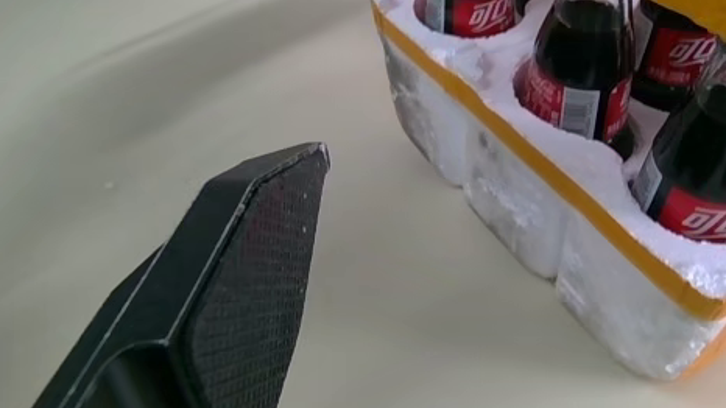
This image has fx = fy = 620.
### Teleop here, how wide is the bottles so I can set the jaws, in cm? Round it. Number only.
4

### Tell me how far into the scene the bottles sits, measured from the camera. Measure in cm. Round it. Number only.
27

